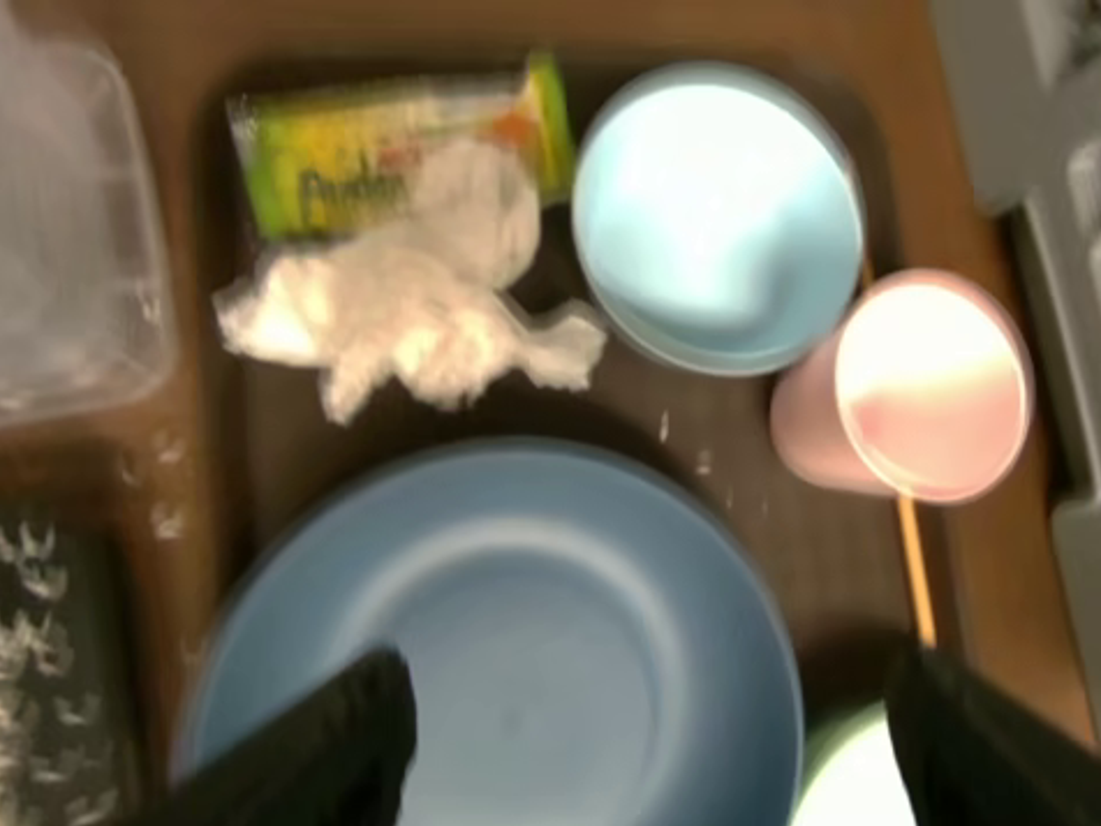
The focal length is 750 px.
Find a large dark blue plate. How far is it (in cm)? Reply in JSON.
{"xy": [560, 591], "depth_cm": 30.2}
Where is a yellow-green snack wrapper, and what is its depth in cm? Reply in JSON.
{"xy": [329, 142], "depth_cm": 29.3}
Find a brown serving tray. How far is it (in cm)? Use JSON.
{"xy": [817, 535], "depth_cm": 33.3}
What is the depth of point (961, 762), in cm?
7.1
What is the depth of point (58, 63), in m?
0.284
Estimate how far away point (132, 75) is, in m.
0.295
